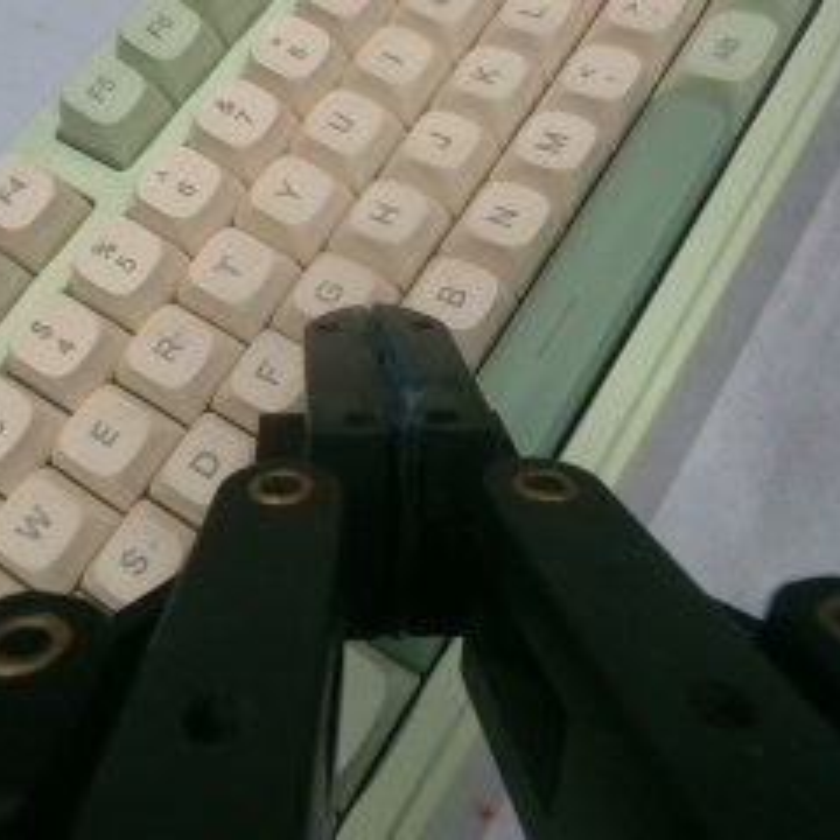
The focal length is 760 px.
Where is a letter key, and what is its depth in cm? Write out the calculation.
Location: (166, 358)
Opposite edges: (137, 333), (216, 385)
Span in pixels = √((216 - 137)² + (385 - 333)²) = 95 px
Real span ≈ 1.8 cm
Distance = focal length · real span / span in pixels = 760 · 1.8 / 95 = 14.4 cm
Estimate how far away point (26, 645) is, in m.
0.061
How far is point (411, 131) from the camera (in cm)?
15.0
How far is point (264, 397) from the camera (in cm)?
13.7
